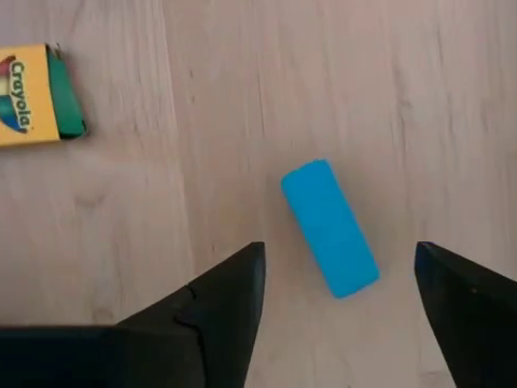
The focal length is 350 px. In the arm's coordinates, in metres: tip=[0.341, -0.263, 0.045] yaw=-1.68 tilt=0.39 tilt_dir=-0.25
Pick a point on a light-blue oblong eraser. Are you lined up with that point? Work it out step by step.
Light-blue oblong eraser: pixel (330, 227)
Spot straight below the gripper: (329, 242)
Gap right in the picture ≈ -0.001 m
Gap up in the picture ≈ 0.006 m
Picture right, in the arm's axes = (cos(yaw), sin(yaw)) = (cos(-1.68), sin(-1.68)) = (-0.109, -0.994)
Picture up, in the arm's axes = (-sin(yaw), cos(yaw)) = (0.994, -0.109)
Move = gap right · picture right + gap up · picture up = -0.001 · (-0.109, -0.994) + 0.006 · (0.994, -0.109) = (0.006, 0.000) m
Goal = tip + move = (0.341, -0.263) + (0.006, 0.000) = (0.347, -0.263) m
Length of the move = √(0.006² + 0.000²) = 0.006 m
Lined up (within 0.02 m)? 0.006 < 0.02, so yes
